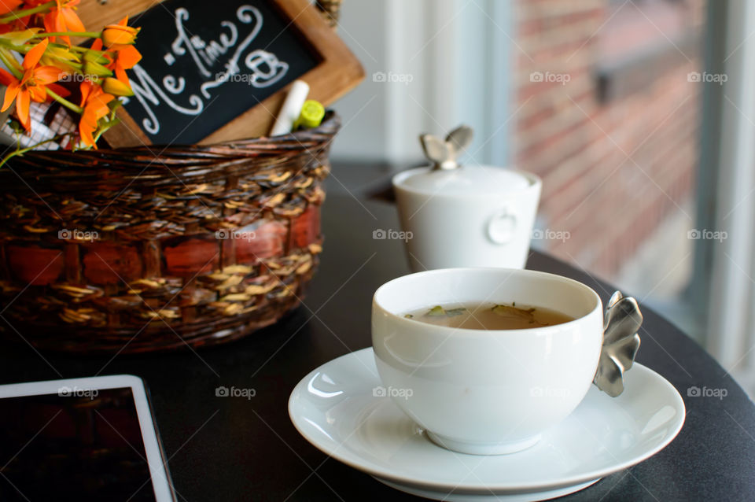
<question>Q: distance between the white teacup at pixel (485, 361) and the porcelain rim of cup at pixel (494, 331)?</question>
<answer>14 millimetres</answer>
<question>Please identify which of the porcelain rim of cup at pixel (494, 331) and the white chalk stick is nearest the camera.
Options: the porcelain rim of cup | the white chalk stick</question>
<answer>the porcelain rim of cup</answer>
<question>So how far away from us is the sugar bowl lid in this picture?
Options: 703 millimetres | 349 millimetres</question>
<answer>703 millimetres</answer>
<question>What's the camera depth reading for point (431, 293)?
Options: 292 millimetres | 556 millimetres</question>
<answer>556 millimetres</answer>
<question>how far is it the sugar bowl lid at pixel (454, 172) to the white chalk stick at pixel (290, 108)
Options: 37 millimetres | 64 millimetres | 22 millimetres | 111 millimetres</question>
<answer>111 millimetres</answer>
